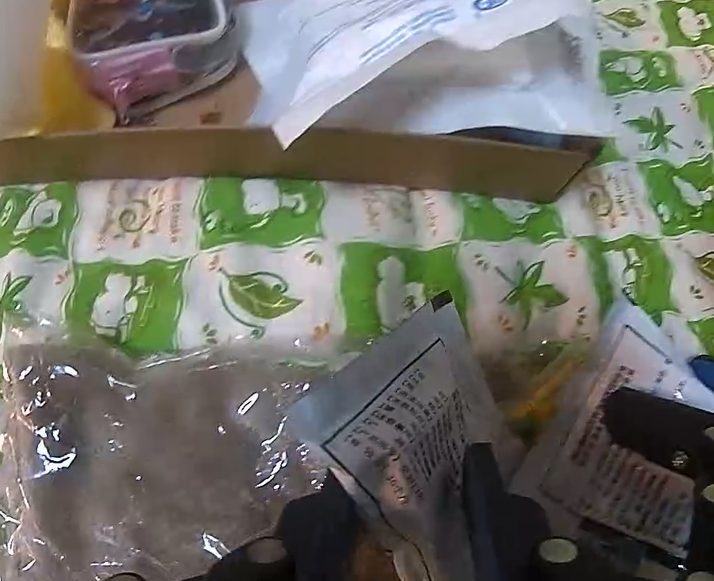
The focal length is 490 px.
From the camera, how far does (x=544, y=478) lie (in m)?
0.129

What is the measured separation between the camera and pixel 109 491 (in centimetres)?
12.1

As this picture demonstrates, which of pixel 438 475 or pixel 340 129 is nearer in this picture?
pixel 438 475

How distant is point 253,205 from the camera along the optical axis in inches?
6.95

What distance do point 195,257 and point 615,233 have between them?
169 millimetres

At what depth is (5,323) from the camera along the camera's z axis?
0.482 ft

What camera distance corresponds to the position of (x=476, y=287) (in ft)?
0.560

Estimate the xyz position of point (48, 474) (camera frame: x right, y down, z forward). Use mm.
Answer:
(-96, 53, 120)

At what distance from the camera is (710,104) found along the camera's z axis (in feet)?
0.638

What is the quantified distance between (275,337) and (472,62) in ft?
0.365

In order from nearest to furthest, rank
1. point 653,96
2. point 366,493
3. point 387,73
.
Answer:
point 366,493 < point 387,73 < point 653,96

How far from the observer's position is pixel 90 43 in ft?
0.531

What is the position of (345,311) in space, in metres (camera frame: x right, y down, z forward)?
(-0.004, 0.007, 0.161)

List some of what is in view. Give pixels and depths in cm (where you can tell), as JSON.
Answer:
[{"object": "white pouch", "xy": [426, 40], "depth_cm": 14.3}, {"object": "shallow cardboard box", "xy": [229, 159], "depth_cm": 17.1}, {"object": "clear zip case", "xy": [150, 17]}]

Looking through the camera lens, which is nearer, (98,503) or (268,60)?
(98,503)

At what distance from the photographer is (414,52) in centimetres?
14.7

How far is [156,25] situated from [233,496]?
181mm

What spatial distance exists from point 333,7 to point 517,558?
200 millimetres
